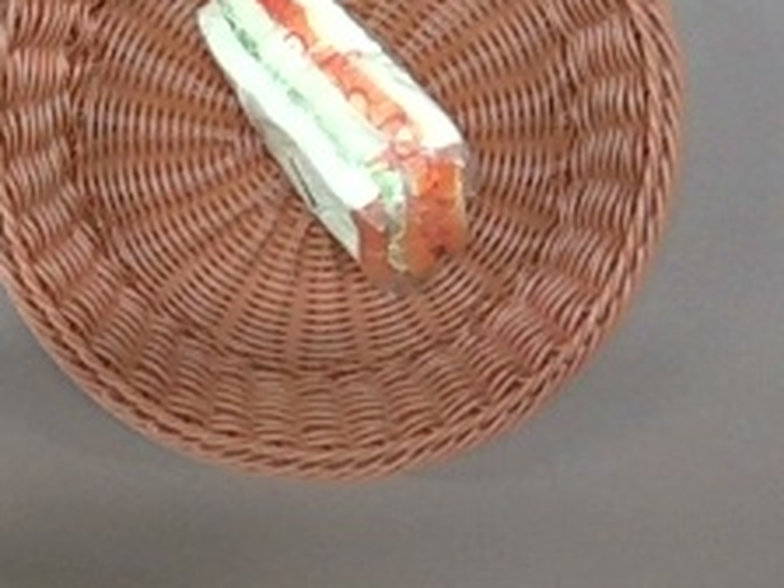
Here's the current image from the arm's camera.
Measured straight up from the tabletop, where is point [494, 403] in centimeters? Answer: 4.4
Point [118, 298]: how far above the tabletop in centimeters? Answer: 1.8
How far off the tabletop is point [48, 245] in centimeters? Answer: 3.2
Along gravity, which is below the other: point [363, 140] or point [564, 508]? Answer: point [564, 508]
